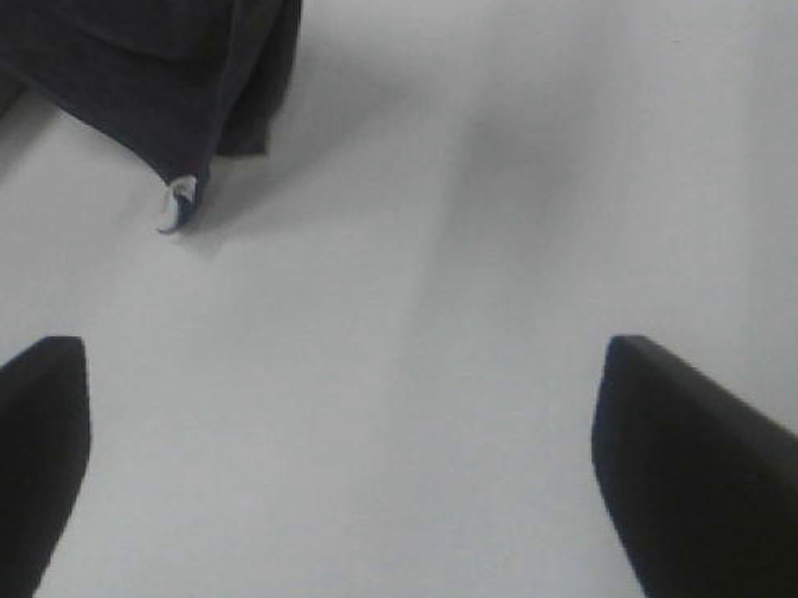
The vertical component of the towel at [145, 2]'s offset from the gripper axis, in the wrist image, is 0.4 cm up.
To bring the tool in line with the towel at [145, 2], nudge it left.
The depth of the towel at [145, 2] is 45.9 cm.
